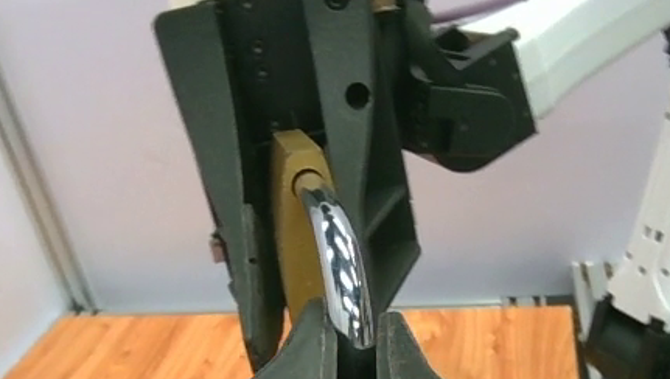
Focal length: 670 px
sensor-to-point column 464, row 299 distance:
0.899 meters.
point column 417, row 180 distance to camera:
0.845 meters.
3D distance between point column 2, row 24 and point column 464, row 299:
0.692 meters.
